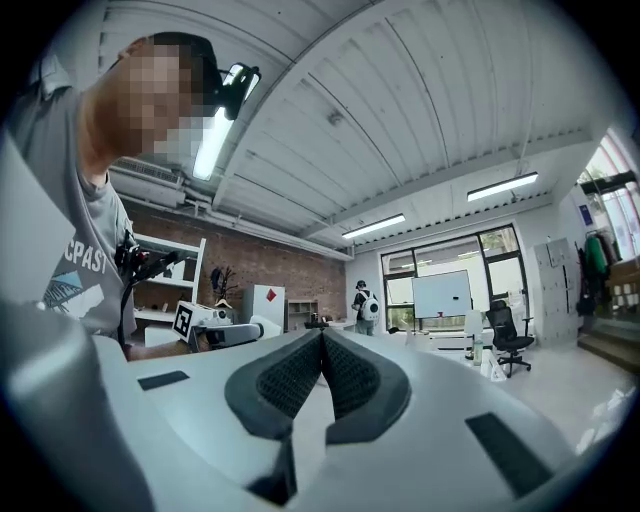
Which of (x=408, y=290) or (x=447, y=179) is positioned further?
(x=408, y=290)

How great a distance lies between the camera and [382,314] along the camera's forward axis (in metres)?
3.842

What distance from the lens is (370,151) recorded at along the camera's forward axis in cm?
152.1

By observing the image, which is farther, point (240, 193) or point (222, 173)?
point (240, 193)

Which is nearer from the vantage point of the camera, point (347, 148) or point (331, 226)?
point (347, 148)

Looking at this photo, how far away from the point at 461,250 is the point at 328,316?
3.864 meters

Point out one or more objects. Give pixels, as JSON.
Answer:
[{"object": "person", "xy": [367, 304]}]

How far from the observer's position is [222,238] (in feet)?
7.839

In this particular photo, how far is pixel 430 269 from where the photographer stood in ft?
11.342

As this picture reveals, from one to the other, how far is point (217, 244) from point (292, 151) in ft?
6.388

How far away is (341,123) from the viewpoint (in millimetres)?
1212

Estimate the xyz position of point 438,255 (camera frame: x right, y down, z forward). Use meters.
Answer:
(3.052, 0.010, 3.383)

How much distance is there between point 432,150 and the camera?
1356mm

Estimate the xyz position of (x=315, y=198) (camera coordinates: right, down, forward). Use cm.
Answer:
(-10.6, -94.5, 242.6)

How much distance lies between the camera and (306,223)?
3242mm

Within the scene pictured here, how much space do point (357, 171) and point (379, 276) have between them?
3087mm

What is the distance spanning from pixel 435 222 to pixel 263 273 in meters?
4.024

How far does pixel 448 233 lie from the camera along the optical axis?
9.843 ft
